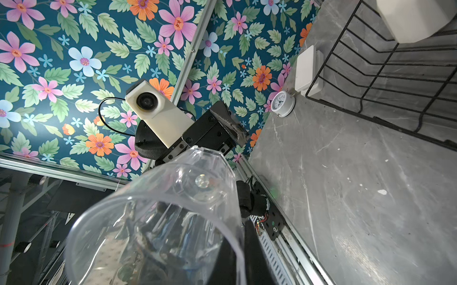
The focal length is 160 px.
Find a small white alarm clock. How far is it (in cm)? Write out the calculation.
Position in the image: (283, 103)
Edges: (277, 113), (288, 94)
Size in pixels = √((288 - 277)² + (113 - 94)²) = 22 px
Real size ≈ 7.6 cm
Depth = focal length · real size / size in pixels = 160 · 7.6 / 22 = 55.3 cm
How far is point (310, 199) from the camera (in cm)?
41.9
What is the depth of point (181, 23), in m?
0.59
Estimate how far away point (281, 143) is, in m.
0.59
